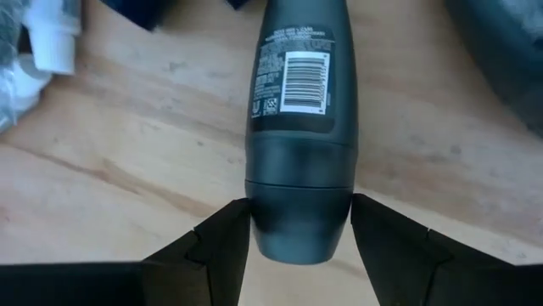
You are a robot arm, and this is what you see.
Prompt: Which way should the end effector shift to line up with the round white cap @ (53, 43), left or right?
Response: left

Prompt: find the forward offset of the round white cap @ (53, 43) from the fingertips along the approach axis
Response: about 48 mm

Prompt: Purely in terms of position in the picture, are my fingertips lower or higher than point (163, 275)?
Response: higher

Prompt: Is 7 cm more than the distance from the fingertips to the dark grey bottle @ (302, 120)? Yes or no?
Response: yes

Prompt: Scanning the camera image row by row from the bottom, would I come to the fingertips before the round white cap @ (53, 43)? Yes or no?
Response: yes

